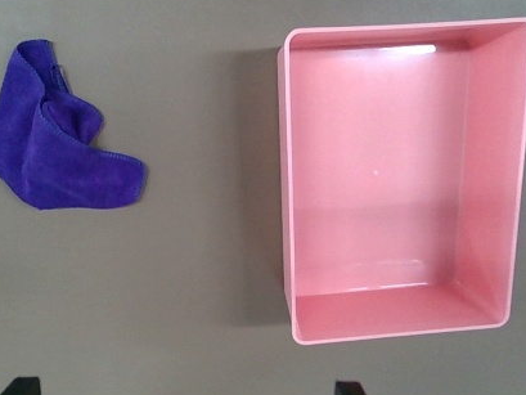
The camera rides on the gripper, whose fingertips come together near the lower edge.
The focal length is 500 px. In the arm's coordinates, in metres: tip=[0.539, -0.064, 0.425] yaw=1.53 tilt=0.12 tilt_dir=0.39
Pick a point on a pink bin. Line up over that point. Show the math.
Pink bin: at (290, 183)
Going straight down, the gripper lands at: (193, 177)
Offset right in the picture ≈ 0.095 m
Offset up in the picture ≈ 0.009 m
Picture right, in the arm's axes = (cos(yaw), sin(yaw)) = (cos(1.53), sin(1.53)) = (0.041, 0.999)
Picture up, in the arm's axes = (-sin(yaw), cos(yaw)) = (-0.999, 0.041)
Move = offset right * picture right + offset up * picture up = 0.095 * (0.041, 0.999) + 0.009 * (-0.999, 0.041) = (-0.005, 0.095) m
New position = tip + move = (0.539, -0.064) + (-0.005, 0.095) = (0.534, 0.031) m
Length of the move = sqrt((-0.005)^2 + 0.095^2) = 0.095 m
Already lined up (within 0.02 m)? 0.095 >= 0.02, so no
